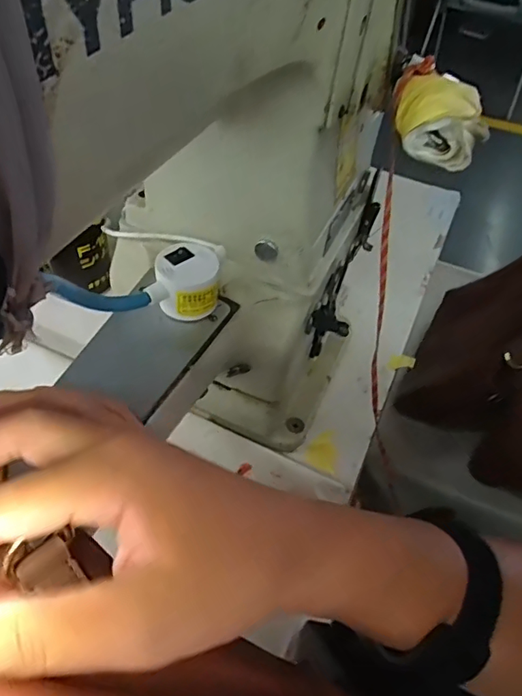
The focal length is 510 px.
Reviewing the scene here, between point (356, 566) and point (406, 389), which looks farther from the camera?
point (406, 389)

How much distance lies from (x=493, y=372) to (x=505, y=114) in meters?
2.380

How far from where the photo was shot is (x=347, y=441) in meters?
0.447

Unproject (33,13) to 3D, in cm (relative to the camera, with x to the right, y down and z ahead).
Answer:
(-4.3, -6.3, 9.7)

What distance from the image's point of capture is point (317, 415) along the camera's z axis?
0.458 m

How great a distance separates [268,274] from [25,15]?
239 mm

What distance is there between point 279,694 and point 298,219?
0.760 feet

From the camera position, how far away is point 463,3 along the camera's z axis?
2.285 m

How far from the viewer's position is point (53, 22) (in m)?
0.102

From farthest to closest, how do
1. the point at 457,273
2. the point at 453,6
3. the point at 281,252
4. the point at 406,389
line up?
the point at 453,6, the point at 457,273, the point at 406,389, the point at 281,252

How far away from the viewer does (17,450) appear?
20.2 centimetres

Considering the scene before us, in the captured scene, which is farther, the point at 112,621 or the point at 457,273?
the point at 457,273

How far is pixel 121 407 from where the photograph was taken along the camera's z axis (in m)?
0.246

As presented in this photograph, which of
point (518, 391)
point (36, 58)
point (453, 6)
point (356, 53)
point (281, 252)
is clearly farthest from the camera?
point (453, 6)

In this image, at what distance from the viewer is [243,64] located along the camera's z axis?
0.187 metres

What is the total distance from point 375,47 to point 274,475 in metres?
0.282

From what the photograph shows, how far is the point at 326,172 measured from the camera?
0.297m

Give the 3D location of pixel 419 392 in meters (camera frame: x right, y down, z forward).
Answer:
(0.209, 0.059, 0.676)

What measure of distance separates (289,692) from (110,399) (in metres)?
0.149

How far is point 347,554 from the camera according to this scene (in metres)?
0.212

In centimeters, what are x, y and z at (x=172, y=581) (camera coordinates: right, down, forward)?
(-2.9, 7.7, 16.8)

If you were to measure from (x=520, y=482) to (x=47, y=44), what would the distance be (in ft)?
2.114

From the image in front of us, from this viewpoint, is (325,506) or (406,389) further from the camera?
(406,389)
